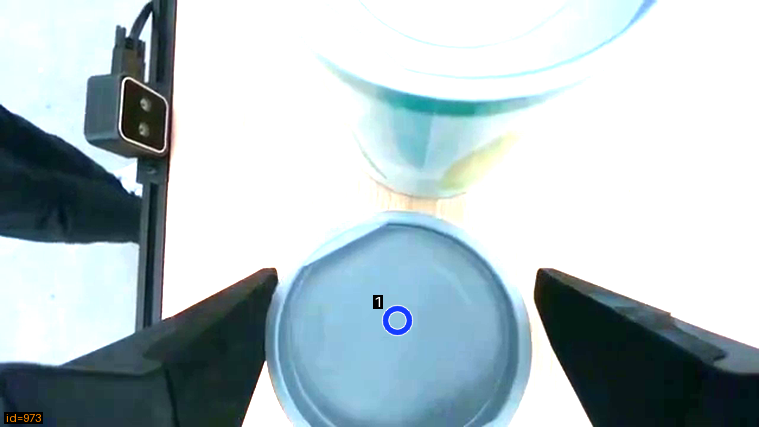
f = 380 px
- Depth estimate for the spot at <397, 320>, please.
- Measured from the camera, the spot at <397, 320> is 4.0 inches away.
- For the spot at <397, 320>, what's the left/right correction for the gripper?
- The TCP must translate sideways to align with the spot at <397, 320>, by 0.2 inches left.
